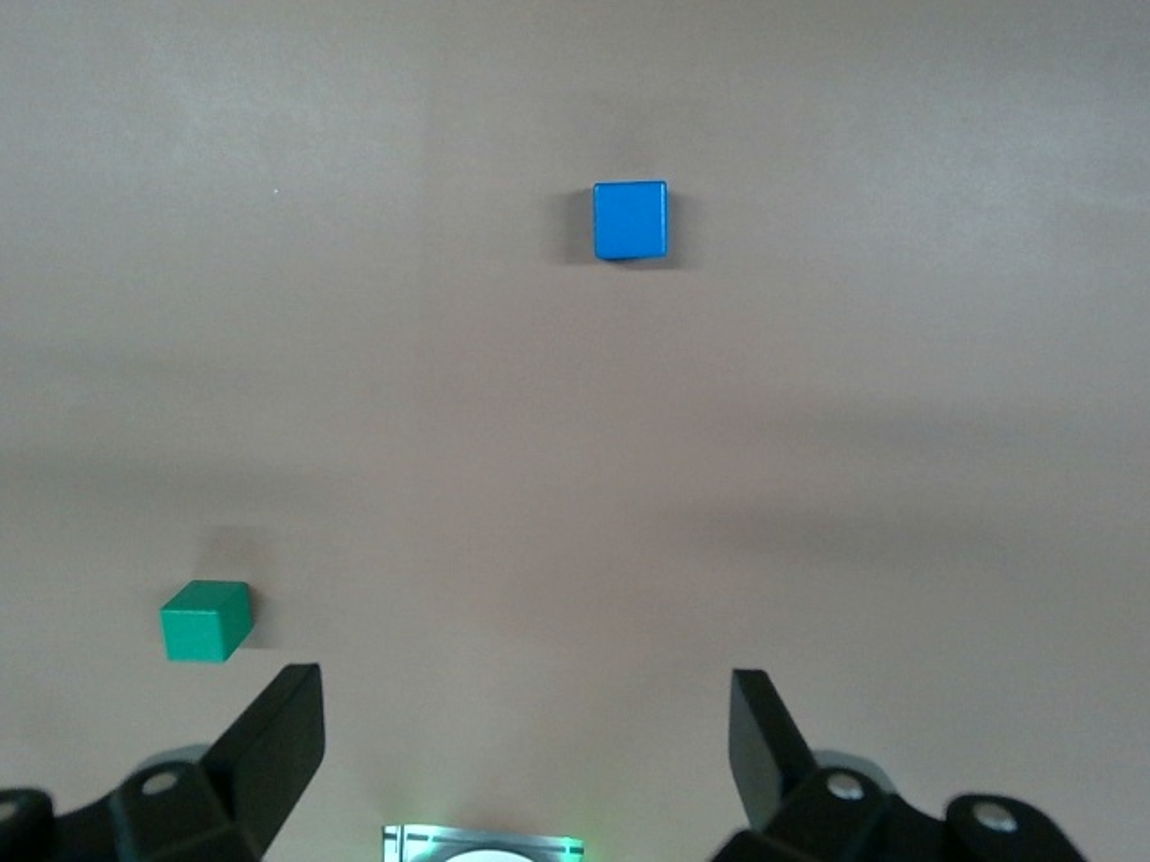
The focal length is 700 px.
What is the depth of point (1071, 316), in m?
0.536
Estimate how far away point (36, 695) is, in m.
0.635
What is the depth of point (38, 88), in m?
0.494
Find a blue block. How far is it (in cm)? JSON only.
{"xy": [629, 207], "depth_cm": 46.6}
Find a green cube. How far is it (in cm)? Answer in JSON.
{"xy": [205, 620], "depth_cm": 56.0}
